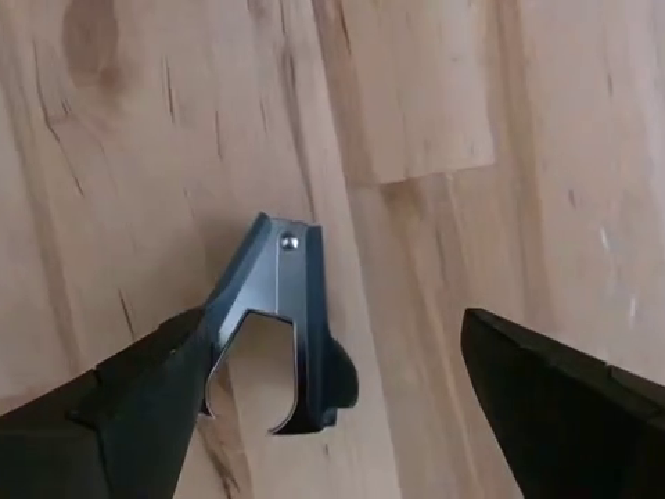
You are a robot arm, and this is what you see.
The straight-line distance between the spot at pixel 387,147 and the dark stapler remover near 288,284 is 50 mm.
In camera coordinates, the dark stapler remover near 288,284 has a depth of 117 mm.
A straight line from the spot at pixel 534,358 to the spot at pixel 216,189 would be 93 mm long.
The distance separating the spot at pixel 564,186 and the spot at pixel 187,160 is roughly 111 mm.
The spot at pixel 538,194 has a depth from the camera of 135 mm.
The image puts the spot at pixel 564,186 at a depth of 136 mm.
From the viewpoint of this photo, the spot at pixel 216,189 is 131 mm away.
